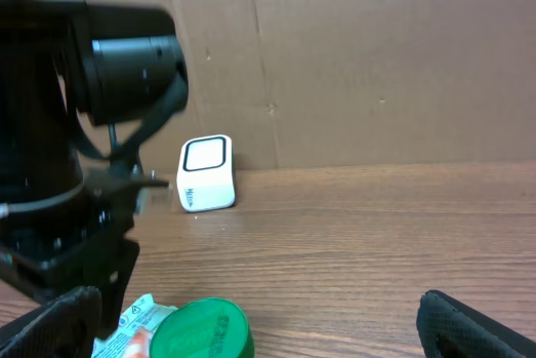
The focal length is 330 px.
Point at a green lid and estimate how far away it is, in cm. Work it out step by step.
Location: (203, 334)
Endpoints: (155, 333), (250, 333)
Apparent size = 250 - 155 = 95 px
Actual size ≈ 6.4 cm
Depth = focal length * actual size / apparent size = 330 * 6.4 / 95 = 22.2 cm
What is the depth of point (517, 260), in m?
0.341
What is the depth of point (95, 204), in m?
0.227
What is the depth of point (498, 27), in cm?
46.4
